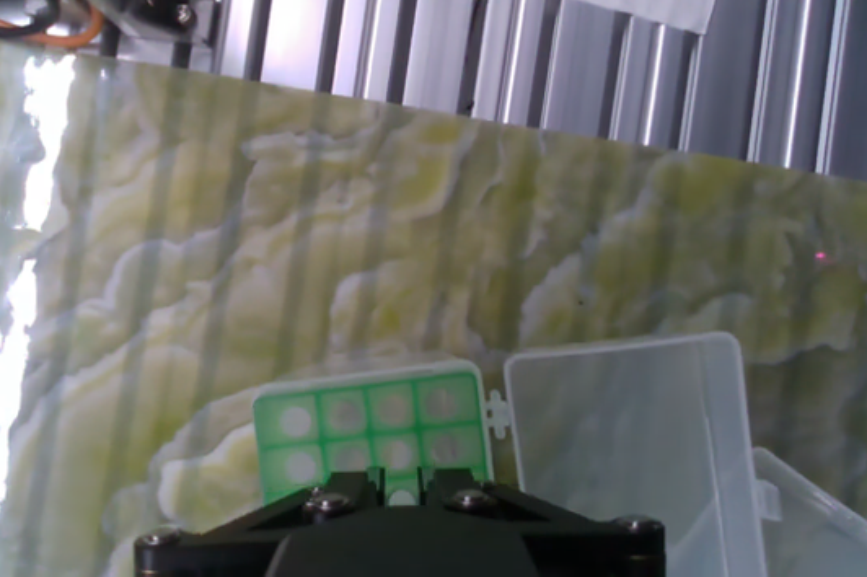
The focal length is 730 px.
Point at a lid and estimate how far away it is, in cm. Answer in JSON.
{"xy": [628, 408], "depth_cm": 40.6}
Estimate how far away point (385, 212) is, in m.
0.41
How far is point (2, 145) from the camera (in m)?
0.40
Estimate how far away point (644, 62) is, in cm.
41.5
